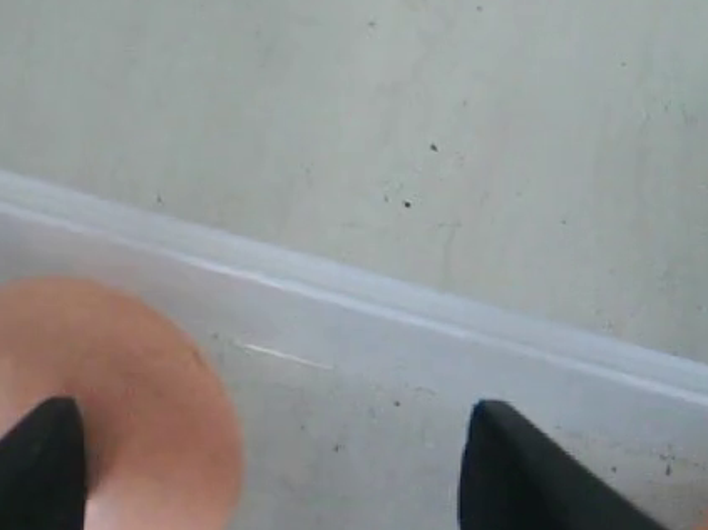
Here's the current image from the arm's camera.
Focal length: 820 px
Could you estimate how far the brown egg at [119, 415] is from the camera? Use a full sentence.
The photo places the brown egg at [119, 415] at a depth of 132 millimetres.
Find the distance between the spot at [591, 358] and the camera. Use a full sentence.
In this image, the depth of the spot at [591, 358] is roughly 198 millimetres.
How far from the camera would you say the spot at [102, 425] is? Use a full sentence.
The photo places the spot at [102, 425] at a depth of 131 millimetres.
What's the depth to the spot at [347, 42]? Tell me briefly.
The depth of the spot at [347, 42] is 204 millimetres.
Camera-to-spot at [420, 164] range? Tell me briefly.
The spot at [420, 164] sits 200 millimetres from the camera.
